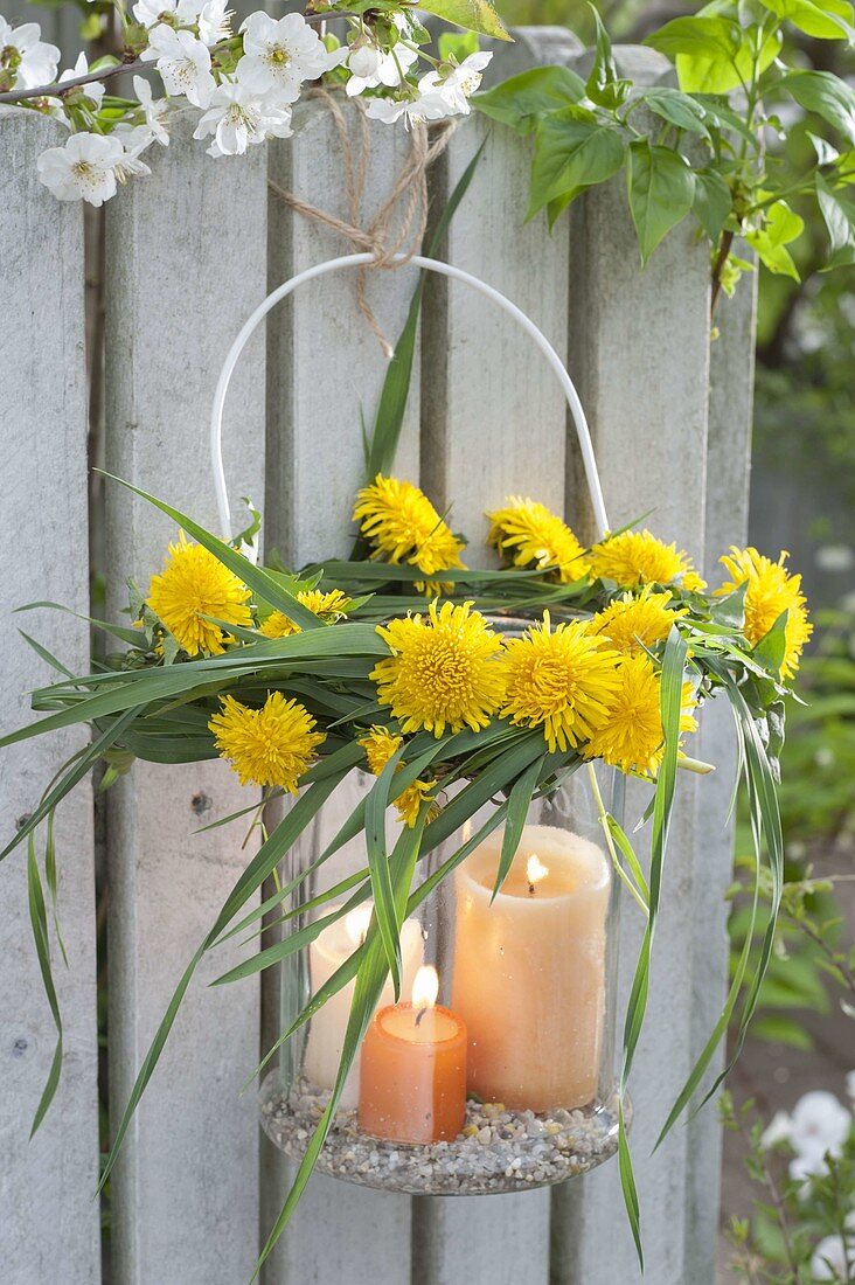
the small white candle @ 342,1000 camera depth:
79.6 cm
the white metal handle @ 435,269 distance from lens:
84.4 cm
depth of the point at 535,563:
89.3 cm
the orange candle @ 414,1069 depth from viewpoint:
77.1 cm
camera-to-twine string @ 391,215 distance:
87.3 cm
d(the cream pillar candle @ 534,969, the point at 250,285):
30.7 cm
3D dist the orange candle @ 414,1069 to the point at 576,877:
9.7 cm
